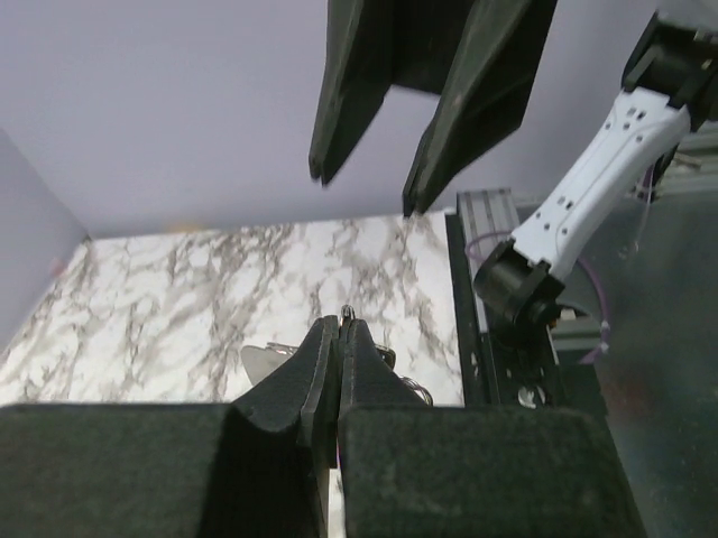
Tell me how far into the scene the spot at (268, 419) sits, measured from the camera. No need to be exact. 7 centimeters
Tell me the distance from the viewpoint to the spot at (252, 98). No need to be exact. 67 centimeters
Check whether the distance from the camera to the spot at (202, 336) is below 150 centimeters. yes
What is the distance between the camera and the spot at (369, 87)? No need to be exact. 19 centimeters
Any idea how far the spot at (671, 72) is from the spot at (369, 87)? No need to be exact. 36 centimeters
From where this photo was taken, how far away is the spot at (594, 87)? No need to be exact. 64 centimeters
